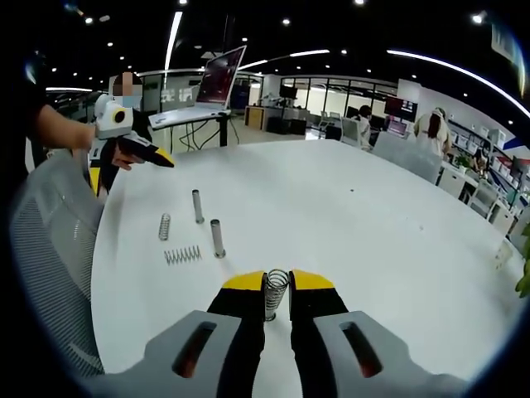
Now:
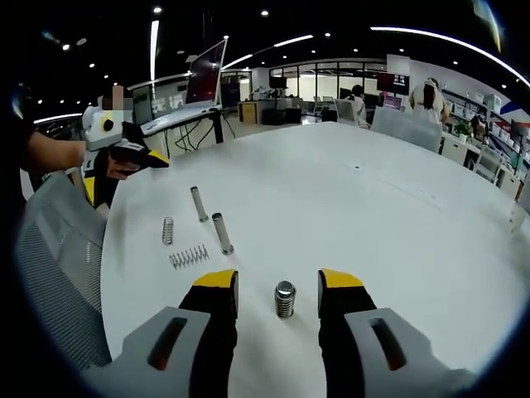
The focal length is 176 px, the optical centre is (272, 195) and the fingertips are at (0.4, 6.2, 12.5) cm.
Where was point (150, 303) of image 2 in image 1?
[141, 295]
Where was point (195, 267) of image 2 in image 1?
[187, 266]
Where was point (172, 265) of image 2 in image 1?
[166, 261]
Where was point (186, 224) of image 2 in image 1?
[183, 223]
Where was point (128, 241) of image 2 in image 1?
[123, 231]
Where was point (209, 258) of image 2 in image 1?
[202, 258]
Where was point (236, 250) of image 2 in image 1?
[227, 255]
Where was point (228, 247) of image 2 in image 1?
[220, 251]
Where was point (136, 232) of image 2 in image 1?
[131, 223]
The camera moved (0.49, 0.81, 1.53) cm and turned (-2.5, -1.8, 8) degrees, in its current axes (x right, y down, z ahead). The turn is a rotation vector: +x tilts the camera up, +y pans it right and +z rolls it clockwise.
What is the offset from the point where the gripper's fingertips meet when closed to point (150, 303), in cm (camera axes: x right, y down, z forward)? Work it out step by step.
Same point in image 1: (141, 295)
Lens distortion: too large to triangulate
Estimated depth ≈ 13.6 cm
Right of the camera ≈ -14.1 cm
Down from the camera ≈ 12.5 cm
From the fingertips = (right, down, depth) - fingertips = (-14.1, 12.5, 13.6) - (0.4, 6.2, 12.5) = (-14.5, 6.3, 1.1) cm
Between the fingers? no
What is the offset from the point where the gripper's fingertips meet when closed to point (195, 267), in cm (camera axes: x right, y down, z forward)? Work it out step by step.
Same point in image 1: (187, 266)
Lens distortion: large, but it has little effect on this depth
Corrected for the turn = (187, 266) rotated by (2.5, 1.8, -8) degrees = (205, 267)
Shift in x = 205 - 195 = 10 px
Pixels from centre = 205 - 272 = -67 px
Depth = (focal length × move right - pixels from centre × move ahead) / shift = (176 × 0.49 - (-67) × 1.53) / 10 = (86.24 - (-102.51)) / 10 = 188.75 / 10 = 18.9 cm
Right of the camera ≈ -9.6 cm
Down from the camera ≈ 9.0 cm
From the fingertips = (right, down, depth) - fingertips = (-9.6, 9.0, 18.9) - (0.4, 6.2, 12.5) = (-10.0, 2.8, 6.4) cm
Between the fingers? no
